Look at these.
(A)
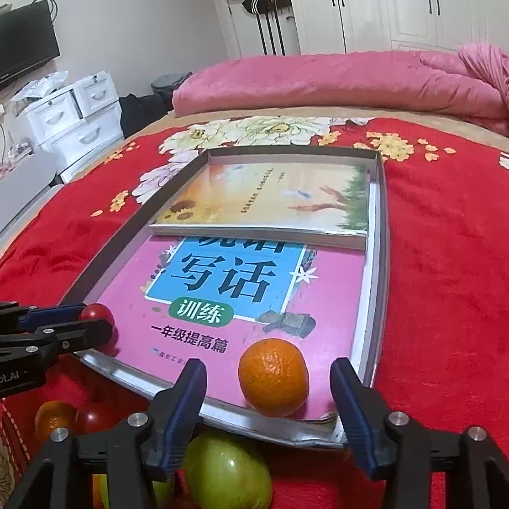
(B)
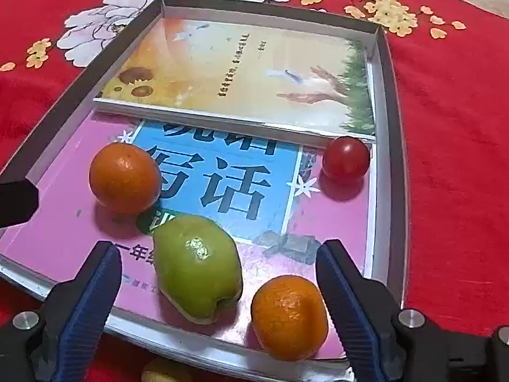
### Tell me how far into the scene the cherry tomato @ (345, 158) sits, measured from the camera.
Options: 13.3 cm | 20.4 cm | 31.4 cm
20.4 cm

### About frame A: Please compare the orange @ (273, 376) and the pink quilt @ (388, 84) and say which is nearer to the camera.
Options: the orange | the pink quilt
the orange

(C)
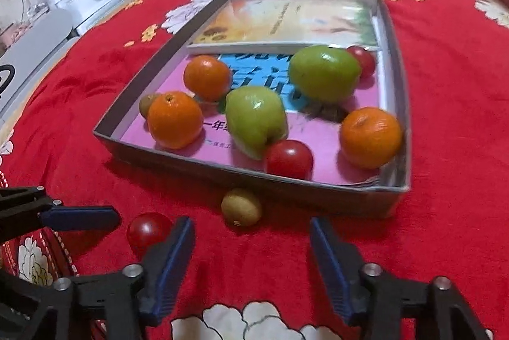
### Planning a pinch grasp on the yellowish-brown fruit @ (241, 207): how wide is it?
2.3 cm

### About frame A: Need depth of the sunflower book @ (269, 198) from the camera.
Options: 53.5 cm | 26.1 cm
26.1 cm

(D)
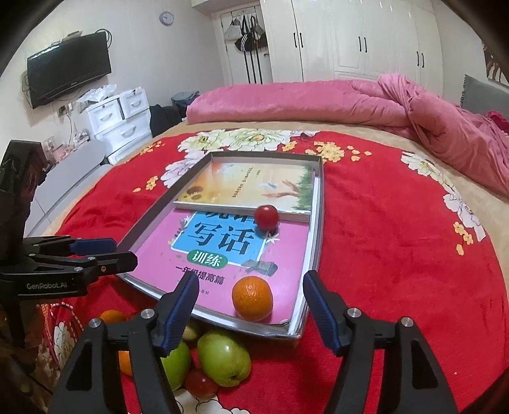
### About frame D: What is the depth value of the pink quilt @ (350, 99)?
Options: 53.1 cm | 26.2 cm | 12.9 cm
53.1 cm

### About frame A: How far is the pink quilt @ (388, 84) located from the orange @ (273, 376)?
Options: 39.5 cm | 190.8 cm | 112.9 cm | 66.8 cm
66.8 cm

